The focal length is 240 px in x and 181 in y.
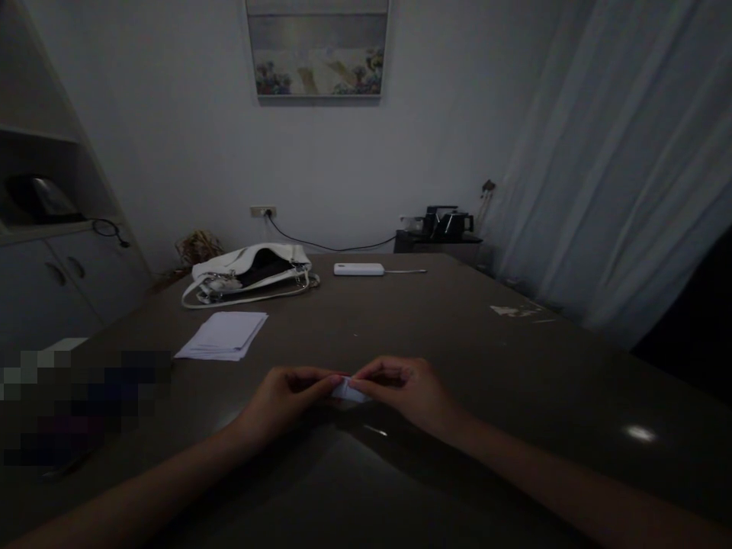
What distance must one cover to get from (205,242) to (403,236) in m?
1.147

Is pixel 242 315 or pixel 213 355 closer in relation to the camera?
pixel 213 355

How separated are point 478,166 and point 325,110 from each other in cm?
92.9

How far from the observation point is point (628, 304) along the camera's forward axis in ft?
3.117

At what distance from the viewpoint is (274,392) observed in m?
0.231

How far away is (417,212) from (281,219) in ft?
2.812

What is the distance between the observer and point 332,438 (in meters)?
0.240

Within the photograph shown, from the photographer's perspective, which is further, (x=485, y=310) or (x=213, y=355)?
(x=485, y=310)

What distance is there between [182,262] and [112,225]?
1.489 ft

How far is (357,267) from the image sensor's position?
2.368 ft

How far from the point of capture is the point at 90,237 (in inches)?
34.47

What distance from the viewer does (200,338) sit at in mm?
375

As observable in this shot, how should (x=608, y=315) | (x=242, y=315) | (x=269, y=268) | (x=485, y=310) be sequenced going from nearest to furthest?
(x=242, y=315)
(x=269, y=268)
(x=485, y=310)
(x=608, y=315)

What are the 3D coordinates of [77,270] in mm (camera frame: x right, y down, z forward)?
(-1215, -22, 856)

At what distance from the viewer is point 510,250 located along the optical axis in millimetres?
1571

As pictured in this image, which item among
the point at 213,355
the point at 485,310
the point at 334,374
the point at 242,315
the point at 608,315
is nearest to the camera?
the point at 334,374

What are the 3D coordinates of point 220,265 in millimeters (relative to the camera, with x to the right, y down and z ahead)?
(-380, -31, 589)

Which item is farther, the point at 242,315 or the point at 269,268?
the point at 269,268

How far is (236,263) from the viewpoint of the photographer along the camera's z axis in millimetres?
597

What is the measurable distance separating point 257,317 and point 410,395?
1.095 feet

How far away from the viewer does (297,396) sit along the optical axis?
0.789 ft

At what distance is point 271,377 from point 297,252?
495mm

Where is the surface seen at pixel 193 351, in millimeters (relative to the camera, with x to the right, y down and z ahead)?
(-269, 162, 342)
